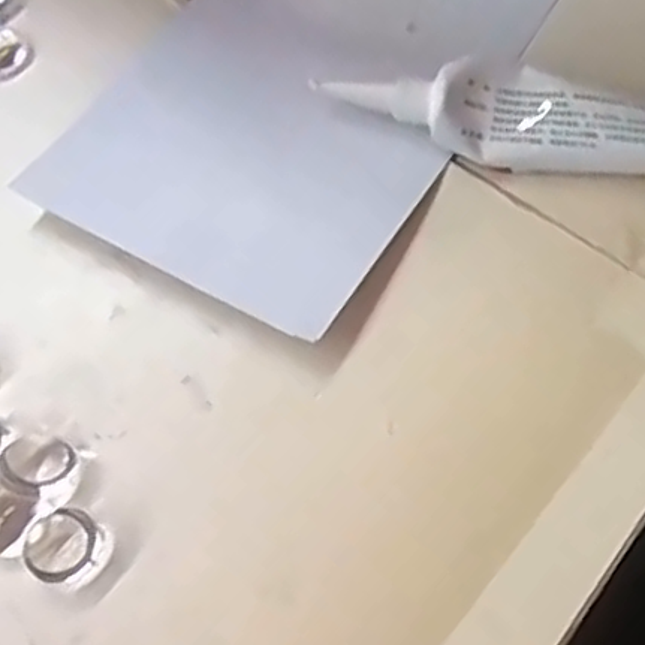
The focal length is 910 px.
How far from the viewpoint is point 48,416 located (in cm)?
29.2

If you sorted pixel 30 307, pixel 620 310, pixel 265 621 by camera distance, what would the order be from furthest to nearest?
pixel 30 307 > pixel 620 310 > pixel 265 621

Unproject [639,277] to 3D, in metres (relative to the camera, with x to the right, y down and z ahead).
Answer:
(0.104, -0.015, 0.288)

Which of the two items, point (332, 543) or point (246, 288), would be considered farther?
point (246, 288)

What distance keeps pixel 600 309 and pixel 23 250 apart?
190 mm

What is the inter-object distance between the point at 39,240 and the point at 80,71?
0.07m

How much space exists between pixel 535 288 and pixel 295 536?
0.11m

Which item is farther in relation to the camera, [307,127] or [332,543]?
[307,127]

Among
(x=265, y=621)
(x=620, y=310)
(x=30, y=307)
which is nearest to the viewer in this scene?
(x=265, y=621)

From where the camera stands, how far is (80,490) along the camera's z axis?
282 mm

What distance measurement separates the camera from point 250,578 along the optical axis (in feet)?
0.86

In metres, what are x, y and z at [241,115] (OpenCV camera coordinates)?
(-0.026, -0.070, 0.326)

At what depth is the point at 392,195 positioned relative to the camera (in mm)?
306

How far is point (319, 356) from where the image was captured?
0.29 meters

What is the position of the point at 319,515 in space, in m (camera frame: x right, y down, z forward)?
(0.000, 0.057, 0.267)

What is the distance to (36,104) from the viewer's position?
349 millimetres

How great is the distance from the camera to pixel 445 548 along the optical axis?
258 mm

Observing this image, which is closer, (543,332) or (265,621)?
(265,621)

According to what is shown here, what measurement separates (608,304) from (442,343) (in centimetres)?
5.6

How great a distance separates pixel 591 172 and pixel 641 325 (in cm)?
5.6

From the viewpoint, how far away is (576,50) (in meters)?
0.32

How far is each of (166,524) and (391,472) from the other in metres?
0.07

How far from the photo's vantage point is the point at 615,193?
30.0 cm
